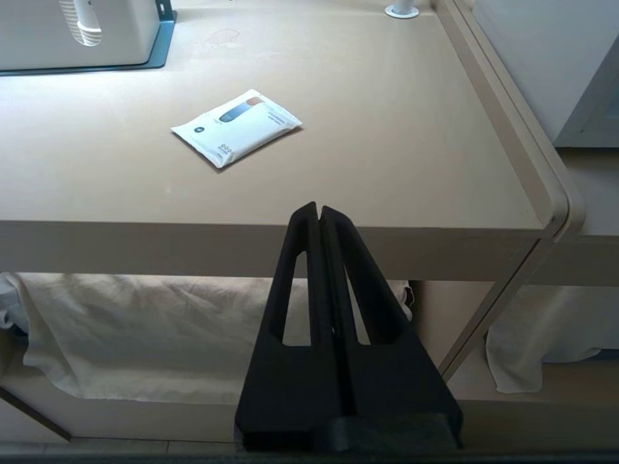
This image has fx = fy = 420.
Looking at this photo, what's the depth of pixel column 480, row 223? about 41.4cm
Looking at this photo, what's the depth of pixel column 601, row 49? about 40.0cm
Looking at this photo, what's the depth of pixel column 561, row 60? about 45.7cm
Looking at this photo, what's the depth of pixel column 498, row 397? about 81.9cm
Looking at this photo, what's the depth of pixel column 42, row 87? about 55.1cm
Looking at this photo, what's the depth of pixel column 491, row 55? about 58.4cm
